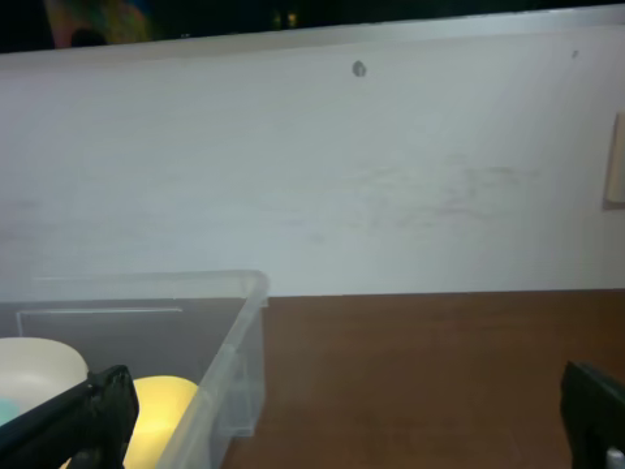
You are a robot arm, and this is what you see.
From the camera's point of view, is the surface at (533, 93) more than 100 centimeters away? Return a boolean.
false
